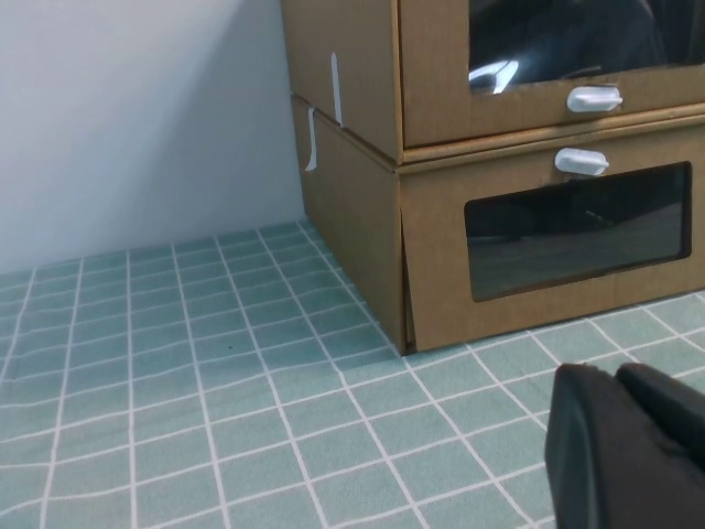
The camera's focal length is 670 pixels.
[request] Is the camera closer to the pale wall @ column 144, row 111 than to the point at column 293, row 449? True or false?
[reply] False.
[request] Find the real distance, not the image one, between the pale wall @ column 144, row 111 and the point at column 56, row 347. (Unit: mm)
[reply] Approx. 273 millimetres.
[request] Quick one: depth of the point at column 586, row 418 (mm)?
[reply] Approx. 95 millimetres.
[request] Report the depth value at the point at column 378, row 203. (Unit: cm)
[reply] Approx. 46.9 centimetres.
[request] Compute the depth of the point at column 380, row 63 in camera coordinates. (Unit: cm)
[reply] Approx. 42.4 centimetres.
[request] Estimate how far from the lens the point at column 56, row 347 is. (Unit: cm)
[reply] Approx. 53.1 centimetres.
